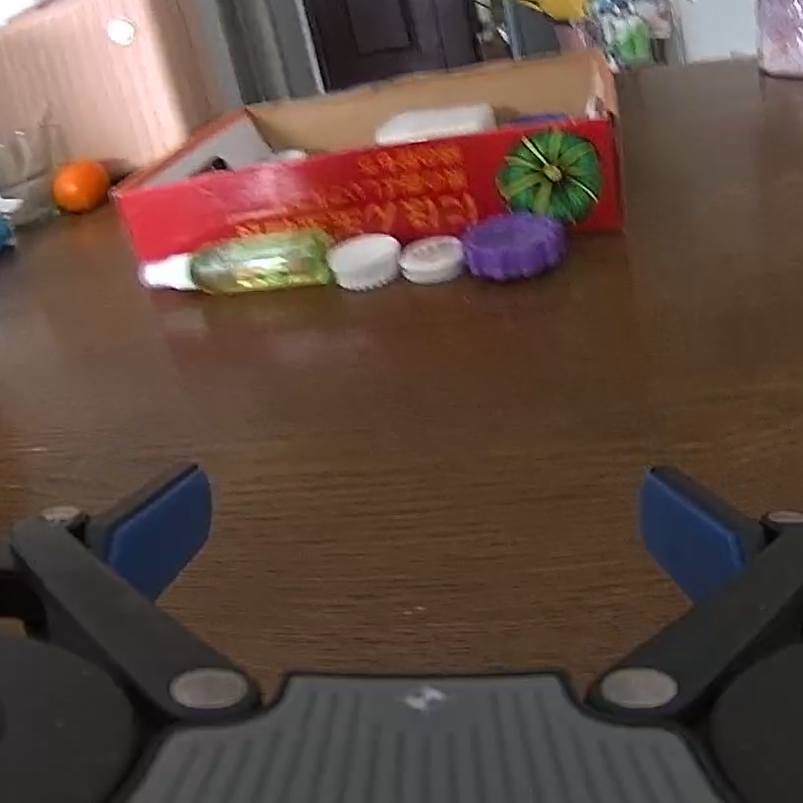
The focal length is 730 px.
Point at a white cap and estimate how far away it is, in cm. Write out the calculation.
Location: (363, 263)
Edges: (328, 262), (399, 262)
Span in the image = 399 − 328 = 71 px
Physical span ≈ 4.1 cm
Depth = focal length × physical span / span in the image = 730 × 4.1 / 71 = 42.2 cm
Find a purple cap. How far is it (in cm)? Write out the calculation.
Location: (515, 246)
Edges: (464, 253), (565, 239)
Span in the image = √((565 − 464)² + (253 − 239)²) = 102 px
Physical span ≈ 5.4 cm
Depth = focal length × physical span / span in the image = 730 × 5.4 / 102 = 38.6 cm
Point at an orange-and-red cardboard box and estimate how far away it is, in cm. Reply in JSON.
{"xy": [220, 189], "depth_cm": 44.0}
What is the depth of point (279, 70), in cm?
415.0
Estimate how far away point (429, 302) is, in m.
0.383
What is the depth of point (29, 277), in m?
0.575
